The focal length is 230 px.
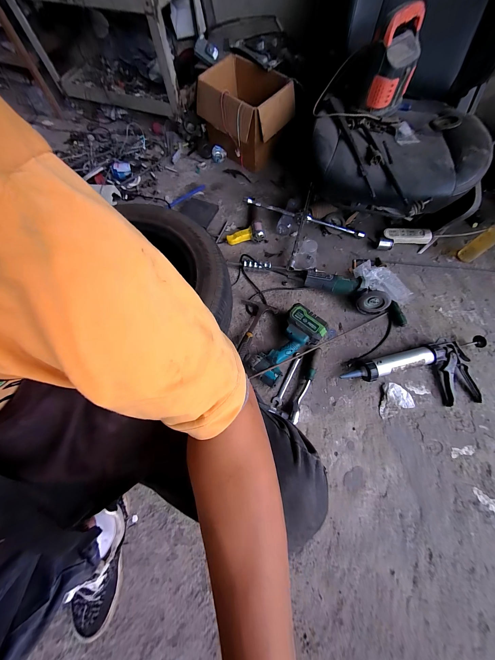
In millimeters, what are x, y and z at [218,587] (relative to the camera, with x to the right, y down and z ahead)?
(-21, 186, 166)

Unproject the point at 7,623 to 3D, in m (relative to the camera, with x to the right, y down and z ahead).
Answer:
(-0.285, 0.348, 0.274)

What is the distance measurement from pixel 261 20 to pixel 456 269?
1.417 m

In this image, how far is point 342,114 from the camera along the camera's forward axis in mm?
705

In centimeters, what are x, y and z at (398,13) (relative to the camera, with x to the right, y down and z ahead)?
(38.2, -80.1, 58.3)

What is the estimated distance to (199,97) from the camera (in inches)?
36.96

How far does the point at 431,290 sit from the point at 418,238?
0.213 metres

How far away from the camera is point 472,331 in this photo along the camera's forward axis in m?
0.762

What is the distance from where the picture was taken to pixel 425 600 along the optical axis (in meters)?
0.518

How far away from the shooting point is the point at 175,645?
1.618ft

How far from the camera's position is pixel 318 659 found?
0.484 m

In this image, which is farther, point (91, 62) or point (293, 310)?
point (91, 62)

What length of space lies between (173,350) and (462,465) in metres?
0.862

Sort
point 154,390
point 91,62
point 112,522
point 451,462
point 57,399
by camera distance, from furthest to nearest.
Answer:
1. point 91,62
2. point 451,462
3. point 112,522
4. point 57,399
5. point 154,390

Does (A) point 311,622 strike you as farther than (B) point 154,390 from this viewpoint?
Yes

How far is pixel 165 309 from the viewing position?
146 mm

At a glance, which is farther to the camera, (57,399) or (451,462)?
(451,462)

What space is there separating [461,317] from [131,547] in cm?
117.6

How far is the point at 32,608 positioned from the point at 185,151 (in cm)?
153.9

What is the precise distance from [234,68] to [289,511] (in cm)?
148.7

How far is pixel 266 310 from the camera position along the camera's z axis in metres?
0.784

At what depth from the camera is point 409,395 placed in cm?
68.0

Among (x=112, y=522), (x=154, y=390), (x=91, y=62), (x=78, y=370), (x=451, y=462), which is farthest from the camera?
(x=91, y=62)
